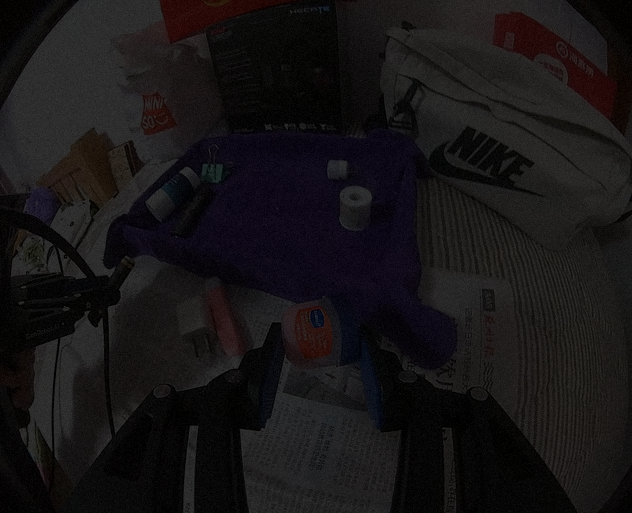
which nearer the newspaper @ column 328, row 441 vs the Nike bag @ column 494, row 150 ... The newspaper
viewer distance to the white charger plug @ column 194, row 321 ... 16.0 cm
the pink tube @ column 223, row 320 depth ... 17.4 cm
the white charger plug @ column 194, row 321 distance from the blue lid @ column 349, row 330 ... 12.0 cm
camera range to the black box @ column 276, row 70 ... 27.0 cm
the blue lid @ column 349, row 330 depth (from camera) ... 10.7 cm
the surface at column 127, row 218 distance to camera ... 22.7 cm
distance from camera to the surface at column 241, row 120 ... 35.6 cm
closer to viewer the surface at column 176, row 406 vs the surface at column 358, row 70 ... The surface at column 176, row 406
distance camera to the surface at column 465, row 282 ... 18.0 cm
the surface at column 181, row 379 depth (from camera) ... 15.6 cm
